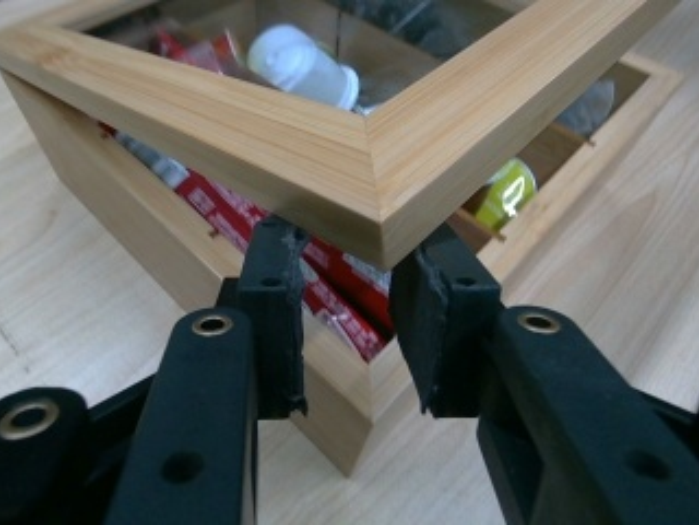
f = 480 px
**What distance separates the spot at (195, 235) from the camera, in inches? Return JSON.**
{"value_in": 6.2}

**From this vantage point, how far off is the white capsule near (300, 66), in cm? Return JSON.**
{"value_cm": 21.6}

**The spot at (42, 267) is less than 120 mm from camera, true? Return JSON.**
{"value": false}

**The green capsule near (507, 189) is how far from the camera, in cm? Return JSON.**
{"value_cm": 20.6}

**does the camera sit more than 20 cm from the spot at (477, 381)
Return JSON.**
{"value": false}

